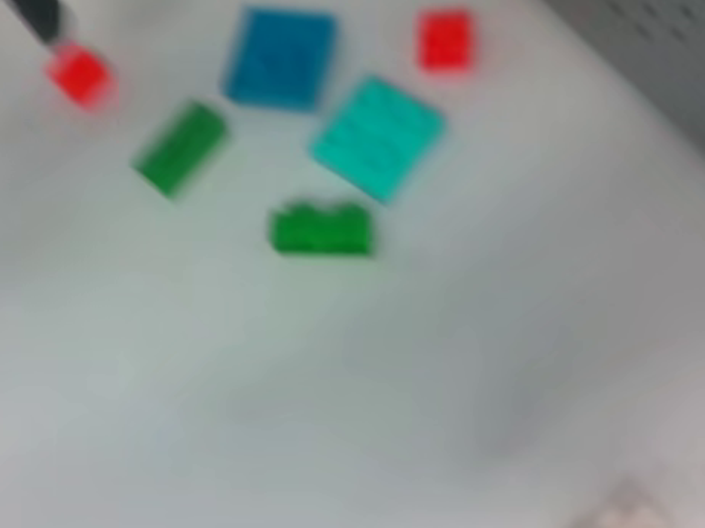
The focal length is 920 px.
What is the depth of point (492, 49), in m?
0.300
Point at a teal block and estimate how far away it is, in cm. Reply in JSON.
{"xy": [377, 136], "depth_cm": 29.1}
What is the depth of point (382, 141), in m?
0.290
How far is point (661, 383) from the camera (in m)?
0.261
